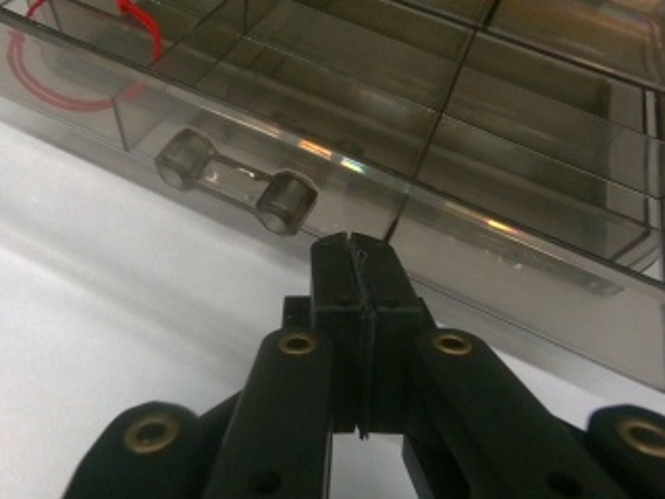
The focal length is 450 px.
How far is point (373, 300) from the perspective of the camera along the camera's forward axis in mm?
76

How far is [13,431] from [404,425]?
0.103 metres

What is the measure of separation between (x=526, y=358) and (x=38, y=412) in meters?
0.147

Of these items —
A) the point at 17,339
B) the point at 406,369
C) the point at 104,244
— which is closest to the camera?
the point at 406,369

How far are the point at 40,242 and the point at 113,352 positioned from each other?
47 millimetres

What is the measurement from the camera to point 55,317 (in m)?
0.129

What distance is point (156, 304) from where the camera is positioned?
13.7 cm

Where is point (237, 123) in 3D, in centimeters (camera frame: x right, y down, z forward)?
(-1.8, -2.4, 8.6)

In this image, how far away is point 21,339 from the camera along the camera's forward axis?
124 millimetres

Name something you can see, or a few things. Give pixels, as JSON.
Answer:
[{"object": "clear bar-shaped handle", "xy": [237, 186]}, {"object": "red looped cord", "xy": [75, 63]}]

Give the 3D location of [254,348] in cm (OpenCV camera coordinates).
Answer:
(-2.4, 3.0, 13.6)

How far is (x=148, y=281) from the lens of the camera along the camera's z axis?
0.461 ft

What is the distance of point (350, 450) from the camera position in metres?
0.125

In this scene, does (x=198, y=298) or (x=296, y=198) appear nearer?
(x=296, y=198)

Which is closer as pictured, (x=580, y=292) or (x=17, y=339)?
(x=580, y=292)

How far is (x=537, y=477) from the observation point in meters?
0.049

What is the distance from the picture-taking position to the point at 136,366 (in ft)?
0.414

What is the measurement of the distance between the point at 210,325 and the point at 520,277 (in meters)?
0.090
